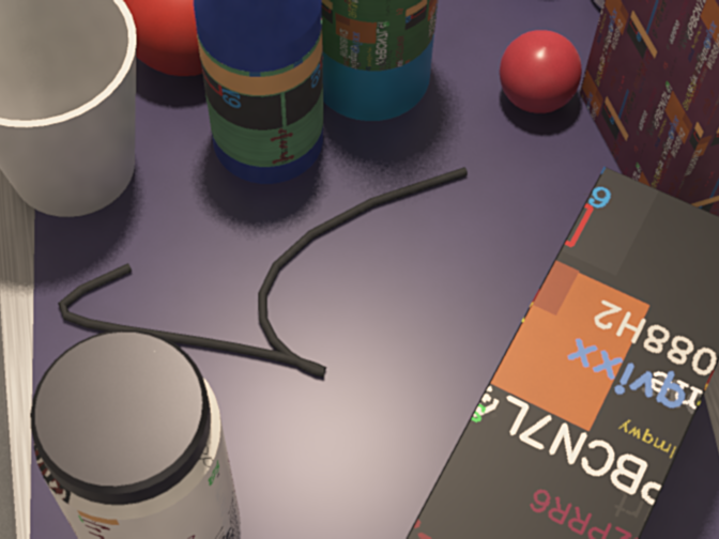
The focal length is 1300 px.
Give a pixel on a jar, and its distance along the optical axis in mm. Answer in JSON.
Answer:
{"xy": [134, 442], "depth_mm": 417}

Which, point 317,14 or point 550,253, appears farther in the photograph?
point 550,253

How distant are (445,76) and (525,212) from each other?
87 mm

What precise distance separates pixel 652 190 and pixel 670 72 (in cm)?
5.4

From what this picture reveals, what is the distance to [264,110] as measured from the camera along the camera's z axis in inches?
22.43

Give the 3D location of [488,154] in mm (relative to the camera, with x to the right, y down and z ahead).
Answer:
(63, -56, 632)

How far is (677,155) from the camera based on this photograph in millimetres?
562

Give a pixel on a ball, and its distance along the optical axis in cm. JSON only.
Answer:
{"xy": [540, 71], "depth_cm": 61.2}

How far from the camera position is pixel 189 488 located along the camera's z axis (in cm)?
43.0

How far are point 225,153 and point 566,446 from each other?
0.750 ft

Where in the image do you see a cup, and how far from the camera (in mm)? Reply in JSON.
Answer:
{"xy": [42, 82], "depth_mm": 614}

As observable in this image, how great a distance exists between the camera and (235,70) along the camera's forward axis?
547 millimetres

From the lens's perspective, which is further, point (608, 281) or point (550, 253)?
point (550, 253)

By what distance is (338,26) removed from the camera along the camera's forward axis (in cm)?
58.4

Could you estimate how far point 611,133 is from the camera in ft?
2.051

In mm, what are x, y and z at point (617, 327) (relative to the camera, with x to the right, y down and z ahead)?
(99, 22, 500)

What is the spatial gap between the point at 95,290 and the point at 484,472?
0.215 meters

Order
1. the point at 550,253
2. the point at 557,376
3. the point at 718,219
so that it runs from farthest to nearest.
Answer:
the point at 550,253
the point at 718,219
the point at 557,376

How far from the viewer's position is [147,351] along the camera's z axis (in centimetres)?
43.3

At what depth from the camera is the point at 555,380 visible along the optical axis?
489 mm
